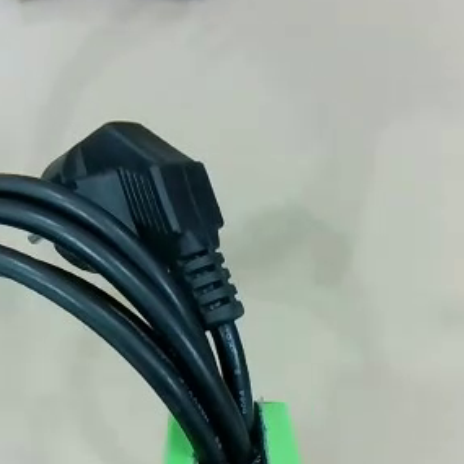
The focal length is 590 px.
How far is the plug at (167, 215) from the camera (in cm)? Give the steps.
Real size ≈ 2.1 cm
Edges: (143, 242), (206, 174)
Apparent size = √((206 - 143)² + (242 - 174)²) = 93 px
Depth = focal length × real size / apparent size = 590 × 2.1 / 93 = 13.3 cm
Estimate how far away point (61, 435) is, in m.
0.311
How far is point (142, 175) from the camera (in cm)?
12.5
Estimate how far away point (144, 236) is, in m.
0.129
